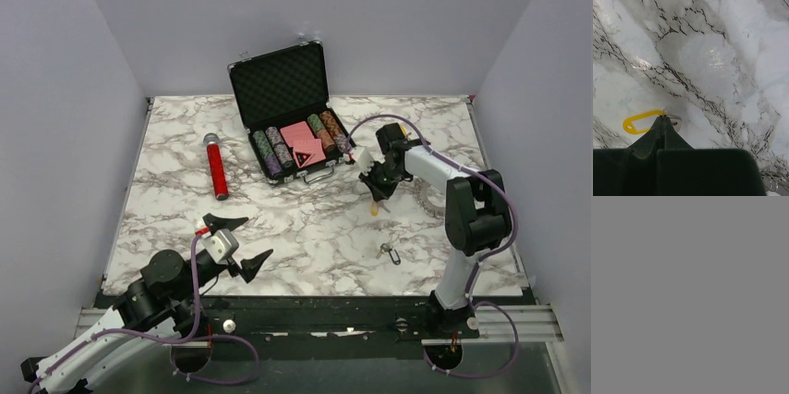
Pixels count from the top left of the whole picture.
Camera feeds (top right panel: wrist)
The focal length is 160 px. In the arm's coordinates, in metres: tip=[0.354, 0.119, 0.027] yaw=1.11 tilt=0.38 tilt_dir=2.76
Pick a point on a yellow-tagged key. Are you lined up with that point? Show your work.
Yellow-tagged key: at (636, 123)
Spot straight below the gripper: (664, 112)
Offset right in the image ~ -0.030 m
Offset up in the image ~ -0.014 m
Image right, in the arm's axes = (cos(yaw), sin(yaw)) = (cos(1.11), sin(1.11)) = (0.445, 0.896)
Image up, in the arm's axes = (-sin(yaw), cos(yaw)) = (-0.896, 0.445)
Move = offset right * image right + offset up * image up = -0.030 * (0.445, 0.896) + (-0.014) * (-0.896, 0.445) = (-0.001, -0.033) m
New position = tip + move = (0.354, 0.119) + (-0.001, -0.033) = (0.353, 0.086) m
Distance to move = sqrt((-0.001)**2 + (-0.033)**2) = 0.033 m
Lined up (within 0.02 m)? 0.033 >= 0.02, so no
